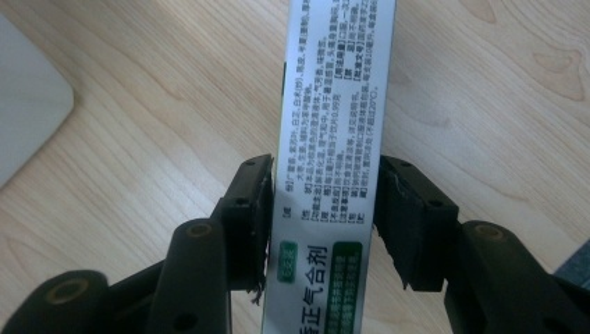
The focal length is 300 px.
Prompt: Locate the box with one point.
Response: 331,132

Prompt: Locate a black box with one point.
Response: No black box in view, so I can't say.

